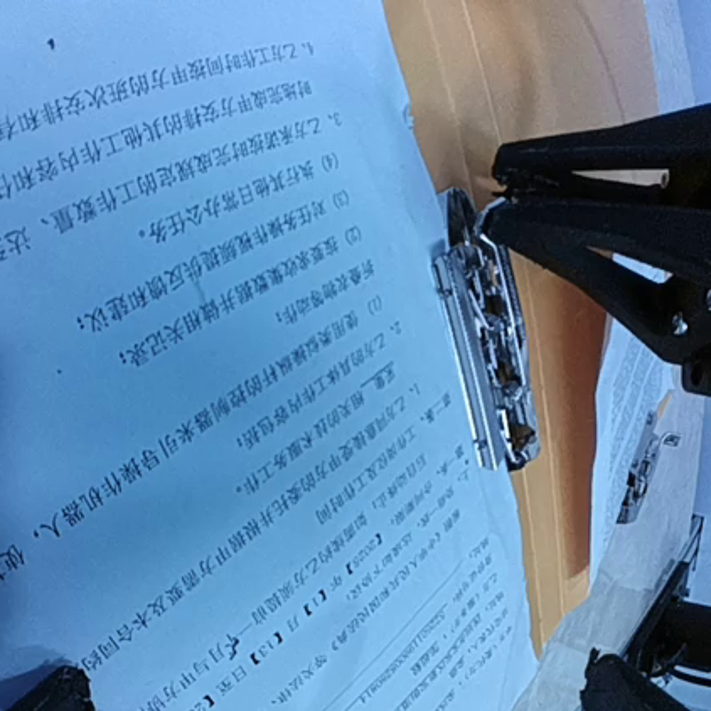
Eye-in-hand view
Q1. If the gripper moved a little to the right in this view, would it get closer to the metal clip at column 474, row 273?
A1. yes

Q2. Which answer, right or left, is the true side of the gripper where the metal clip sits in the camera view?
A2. right

